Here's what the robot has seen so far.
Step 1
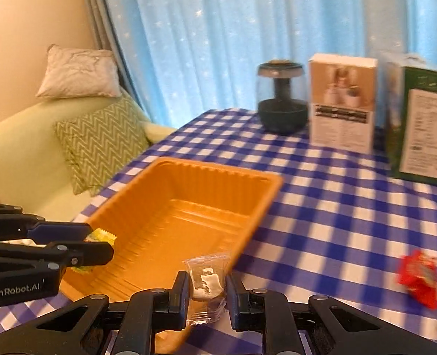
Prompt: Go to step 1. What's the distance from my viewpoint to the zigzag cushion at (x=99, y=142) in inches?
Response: 46.7

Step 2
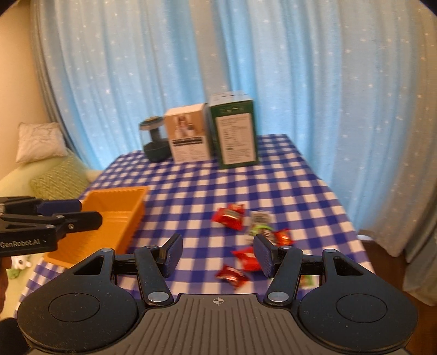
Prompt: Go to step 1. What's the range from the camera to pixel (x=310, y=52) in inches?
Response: 30.0

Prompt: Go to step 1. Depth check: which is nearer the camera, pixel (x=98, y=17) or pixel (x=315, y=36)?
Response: pixel (x=315, y=36)

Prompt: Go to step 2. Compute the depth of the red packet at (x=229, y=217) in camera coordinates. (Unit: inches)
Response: 16.5

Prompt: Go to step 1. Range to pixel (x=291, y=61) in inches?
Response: 22.9

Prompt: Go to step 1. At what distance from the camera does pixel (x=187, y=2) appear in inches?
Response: 36.4

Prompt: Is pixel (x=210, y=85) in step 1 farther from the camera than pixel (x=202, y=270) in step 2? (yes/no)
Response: yes

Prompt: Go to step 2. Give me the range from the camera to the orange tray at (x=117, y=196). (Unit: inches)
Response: 20.5

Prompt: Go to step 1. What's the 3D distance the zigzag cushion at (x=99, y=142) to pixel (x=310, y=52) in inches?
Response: 37.6

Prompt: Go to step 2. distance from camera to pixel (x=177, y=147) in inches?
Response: 27.7

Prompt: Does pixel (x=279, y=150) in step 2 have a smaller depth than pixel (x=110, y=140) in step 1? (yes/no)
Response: yes

